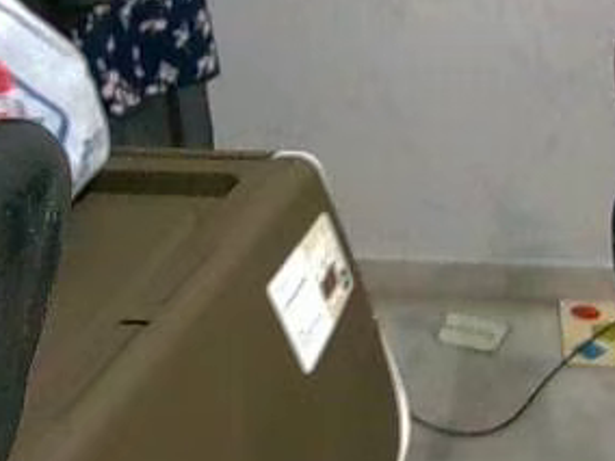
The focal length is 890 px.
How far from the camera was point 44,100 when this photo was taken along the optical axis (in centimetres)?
45.4

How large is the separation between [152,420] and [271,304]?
11.2 cm

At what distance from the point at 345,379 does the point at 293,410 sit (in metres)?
0.07

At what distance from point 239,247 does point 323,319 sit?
0.267 feet

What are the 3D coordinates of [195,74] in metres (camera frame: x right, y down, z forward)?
(-0.172, -0.239, 1.330)

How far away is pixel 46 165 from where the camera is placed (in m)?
0.09

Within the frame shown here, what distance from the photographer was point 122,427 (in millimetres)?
313

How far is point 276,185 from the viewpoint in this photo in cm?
48.6

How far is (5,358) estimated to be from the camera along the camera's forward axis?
3.29 inches

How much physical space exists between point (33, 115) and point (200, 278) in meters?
0.13

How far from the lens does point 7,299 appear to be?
0.270ft

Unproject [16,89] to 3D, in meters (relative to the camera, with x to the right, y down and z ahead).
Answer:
(-0.146, -0.071, 0.435)

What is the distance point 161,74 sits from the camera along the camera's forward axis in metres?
1.28

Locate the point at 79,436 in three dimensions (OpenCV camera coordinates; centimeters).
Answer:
(-7.6, 6.8, 30.2)

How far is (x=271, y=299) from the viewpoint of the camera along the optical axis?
0.43 metres

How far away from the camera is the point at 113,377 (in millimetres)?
327
